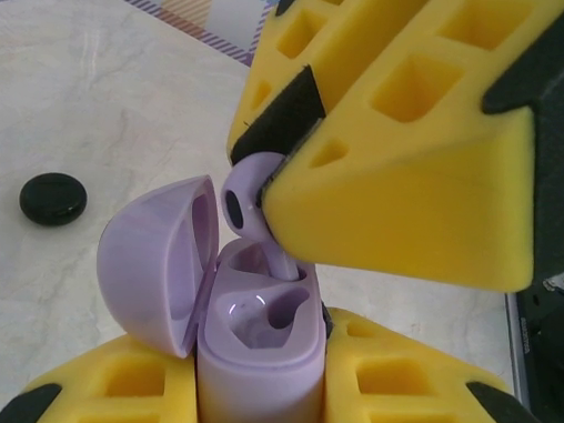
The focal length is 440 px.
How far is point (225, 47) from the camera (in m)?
0.75
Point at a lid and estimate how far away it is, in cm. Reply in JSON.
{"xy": [158, 249], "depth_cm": 6.3}
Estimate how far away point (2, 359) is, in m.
0.26
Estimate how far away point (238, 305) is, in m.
0.07
